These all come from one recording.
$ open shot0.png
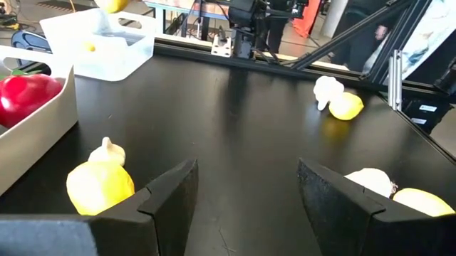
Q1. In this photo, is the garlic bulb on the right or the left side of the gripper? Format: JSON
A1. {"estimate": "right"}

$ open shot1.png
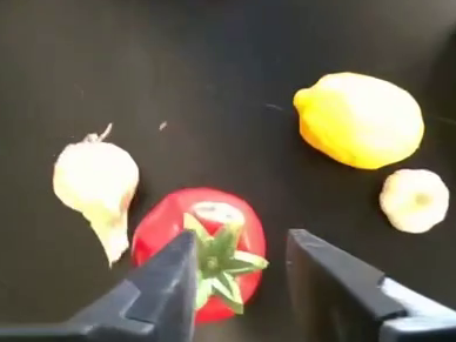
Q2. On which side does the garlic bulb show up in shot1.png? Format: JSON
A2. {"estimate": "left"}

